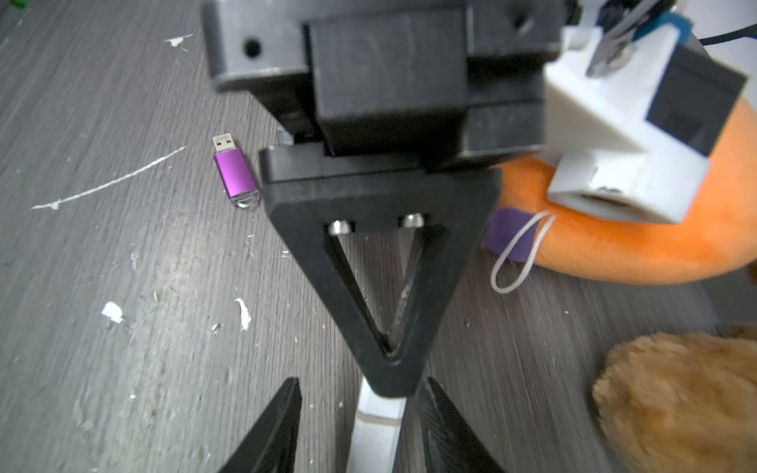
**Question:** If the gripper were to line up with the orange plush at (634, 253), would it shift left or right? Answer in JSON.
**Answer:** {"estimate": "right"}

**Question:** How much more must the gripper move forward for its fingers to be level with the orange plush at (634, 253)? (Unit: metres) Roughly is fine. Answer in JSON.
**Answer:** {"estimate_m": 0.04}

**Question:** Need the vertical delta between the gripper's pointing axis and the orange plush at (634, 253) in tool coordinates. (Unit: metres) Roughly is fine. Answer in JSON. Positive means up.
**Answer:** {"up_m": 0.03}

